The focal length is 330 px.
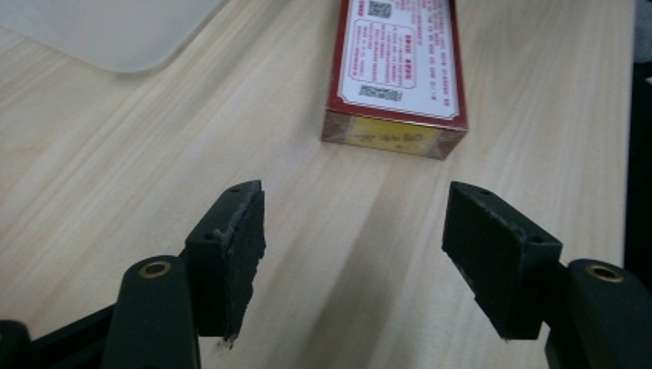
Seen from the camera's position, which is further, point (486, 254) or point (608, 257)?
point (608, 257)

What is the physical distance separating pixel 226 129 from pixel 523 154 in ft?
0.471

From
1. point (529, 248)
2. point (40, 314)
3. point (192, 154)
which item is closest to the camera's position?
point (529, 248)

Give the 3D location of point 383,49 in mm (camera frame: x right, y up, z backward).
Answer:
(26, 61, -150)

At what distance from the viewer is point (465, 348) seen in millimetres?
123

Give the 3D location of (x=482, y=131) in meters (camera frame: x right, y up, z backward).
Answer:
(0.078, 0.027, -0.167)

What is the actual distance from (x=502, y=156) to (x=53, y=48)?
0.224 meters

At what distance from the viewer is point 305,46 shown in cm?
17.9

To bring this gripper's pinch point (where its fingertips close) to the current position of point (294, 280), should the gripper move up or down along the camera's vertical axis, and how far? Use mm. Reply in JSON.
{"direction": "down", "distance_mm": 29}

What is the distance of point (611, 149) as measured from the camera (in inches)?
6.75

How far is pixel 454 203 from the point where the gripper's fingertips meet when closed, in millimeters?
33

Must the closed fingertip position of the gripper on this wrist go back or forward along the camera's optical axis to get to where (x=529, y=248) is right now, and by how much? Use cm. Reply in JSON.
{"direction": "back", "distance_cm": 4.7}

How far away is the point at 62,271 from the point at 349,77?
5.20 inches

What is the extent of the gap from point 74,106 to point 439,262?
0.567ft

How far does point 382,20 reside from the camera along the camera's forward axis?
0.158 meters

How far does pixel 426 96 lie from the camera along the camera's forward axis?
0.460 feet

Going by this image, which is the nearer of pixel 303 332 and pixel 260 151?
pixel 303 332

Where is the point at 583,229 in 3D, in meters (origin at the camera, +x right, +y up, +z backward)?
(0.116, -0.020, -0.150)

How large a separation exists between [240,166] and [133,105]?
0.059 m

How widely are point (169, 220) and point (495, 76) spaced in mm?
181

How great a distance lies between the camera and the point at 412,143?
0.147 metres

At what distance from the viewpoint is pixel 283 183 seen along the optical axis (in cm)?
14.4

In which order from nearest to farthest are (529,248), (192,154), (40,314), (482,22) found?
1. (529,248)
2. (40,314)
3. (192,154)
4. (482,22)

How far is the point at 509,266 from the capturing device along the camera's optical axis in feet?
0.235

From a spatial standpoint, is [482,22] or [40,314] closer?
[40,314]

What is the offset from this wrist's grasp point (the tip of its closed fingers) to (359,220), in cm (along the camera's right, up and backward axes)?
(0.4, -0.8, -2.7)

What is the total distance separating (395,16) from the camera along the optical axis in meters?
0.160
